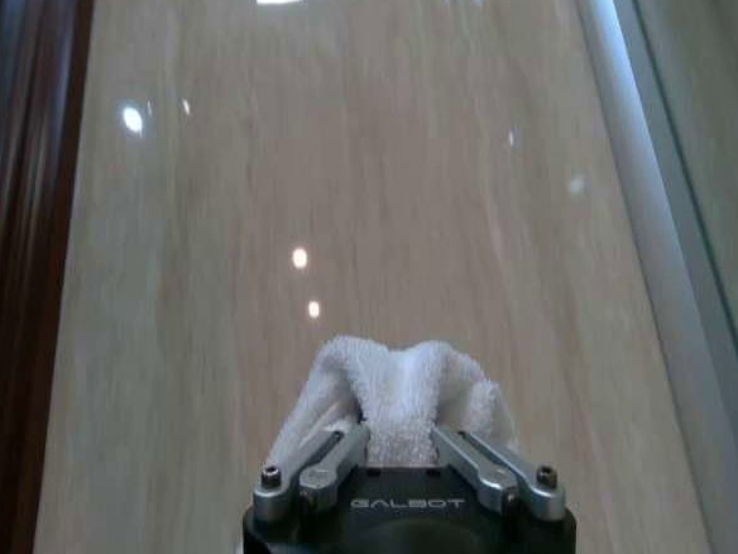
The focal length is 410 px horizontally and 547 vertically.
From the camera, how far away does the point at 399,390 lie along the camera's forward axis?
0.20 m

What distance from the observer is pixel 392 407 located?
19.8 cm

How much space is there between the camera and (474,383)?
0.22 m

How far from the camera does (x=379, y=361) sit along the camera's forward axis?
0.700ft
